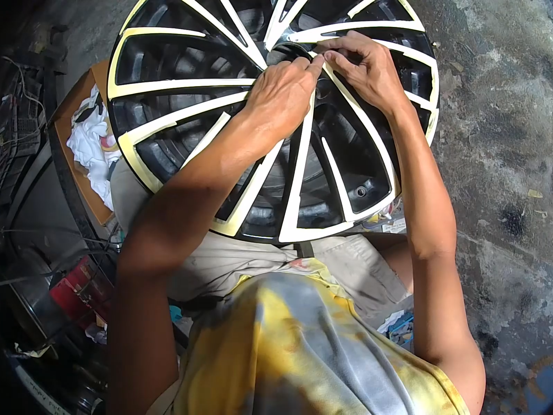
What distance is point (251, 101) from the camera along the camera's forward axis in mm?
217

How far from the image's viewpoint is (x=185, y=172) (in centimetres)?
20.7

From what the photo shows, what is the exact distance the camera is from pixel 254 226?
11.90 inches

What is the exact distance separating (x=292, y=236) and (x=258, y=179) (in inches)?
3.59

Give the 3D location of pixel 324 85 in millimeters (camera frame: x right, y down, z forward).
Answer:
(79, -210, 318)

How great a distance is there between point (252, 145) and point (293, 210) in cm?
11.4

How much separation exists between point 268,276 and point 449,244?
1.019 feet

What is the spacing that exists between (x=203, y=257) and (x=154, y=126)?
212 millimetres

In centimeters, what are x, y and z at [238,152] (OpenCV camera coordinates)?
(-3.9, -5.5, 21.0)

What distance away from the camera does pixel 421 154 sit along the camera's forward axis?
22.6cm

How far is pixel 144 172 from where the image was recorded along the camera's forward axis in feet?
0.77

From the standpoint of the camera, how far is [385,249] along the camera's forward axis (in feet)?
1.39

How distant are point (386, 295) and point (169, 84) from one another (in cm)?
54.0

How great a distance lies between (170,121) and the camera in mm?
231

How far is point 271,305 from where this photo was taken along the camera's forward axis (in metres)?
0.30

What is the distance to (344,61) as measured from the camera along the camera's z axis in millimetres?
234

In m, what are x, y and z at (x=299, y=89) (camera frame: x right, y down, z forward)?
(0.024, -0.134, 0.215)

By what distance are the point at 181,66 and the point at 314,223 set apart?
475 millimetres
